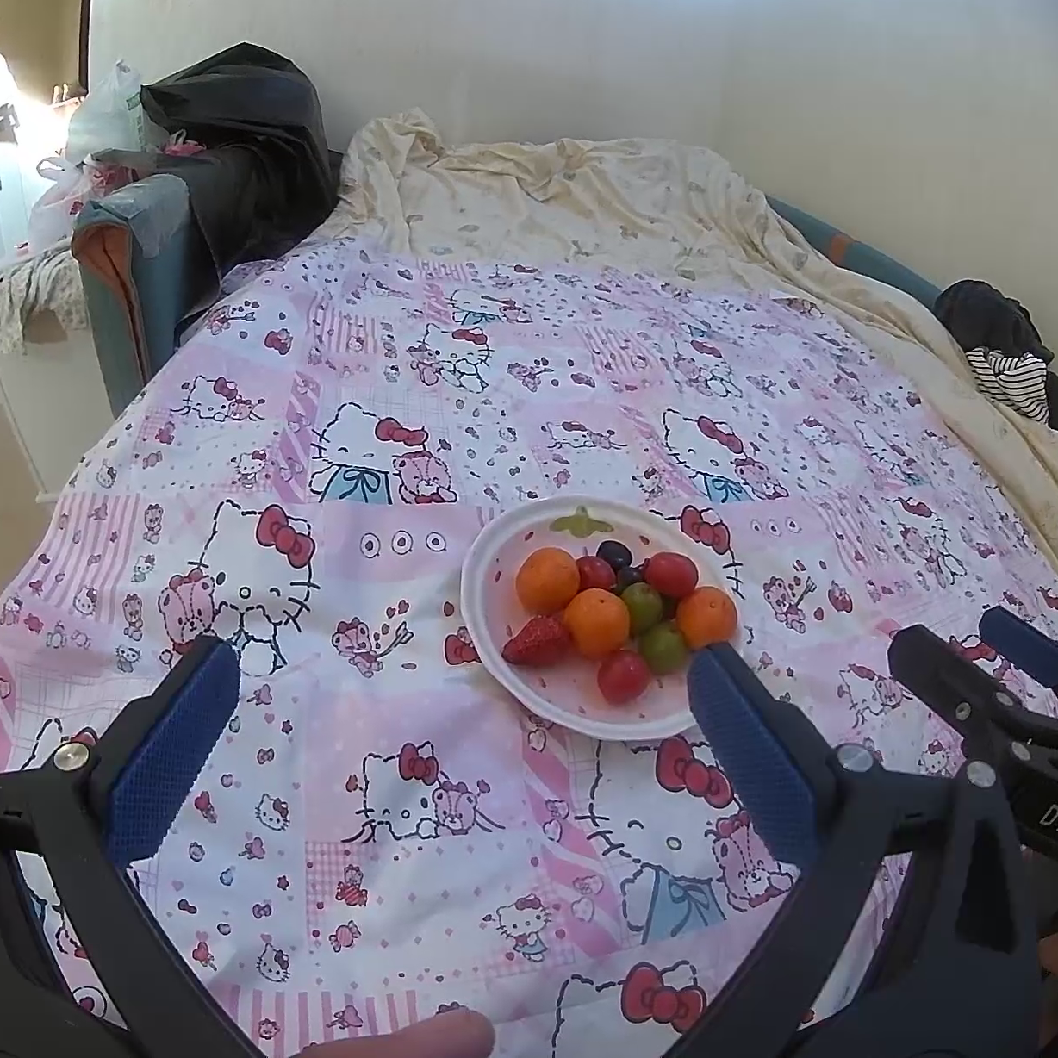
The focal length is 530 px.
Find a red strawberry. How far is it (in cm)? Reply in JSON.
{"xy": [542, 639], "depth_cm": 30.7}
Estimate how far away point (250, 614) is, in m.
0.304
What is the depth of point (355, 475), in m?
0.387
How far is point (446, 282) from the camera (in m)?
0.767
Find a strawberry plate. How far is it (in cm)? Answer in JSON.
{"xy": [575, 523], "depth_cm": 40.3}
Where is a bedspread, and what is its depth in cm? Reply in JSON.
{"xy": [388, 845], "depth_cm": 21.6}
